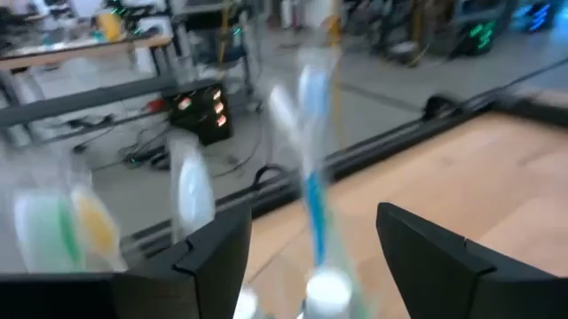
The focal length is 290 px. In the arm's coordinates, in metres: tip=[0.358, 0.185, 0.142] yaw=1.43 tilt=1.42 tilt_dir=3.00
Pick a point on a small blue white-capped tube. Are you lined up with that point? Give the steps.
Small blue white-capped tube: pixel (328, 288)
Spot straight below the gripper: (312, 298)
Offset right in the image ≈ 0.008 m
Offset up in the image ≈ 0.004 m
Image right, in the arm's axes = (cos(yaw), sin(yaw)) = (cos(1.43), sin(1.43)) = (0.140, 0.990)
Image up, in the arm's axes = (-sin(yaw), cos(yaw)) = (-0.990, 0.140)
Move = offset right × image right + offset up × image up = 0.008 × (0.140, 0.990) + 0.004 × (-0.990, 0.140) = (-0.003, 0.008) m
Target = tip + move = (0.358, 0.185) + (-0.003, 0.008) = (0.355, 0.193) m
Length of the move = √((-0.003)² + 0.008²) = 0.009 m
Lined up (within 0.02 m)? 0.009 < 0.02, so yes
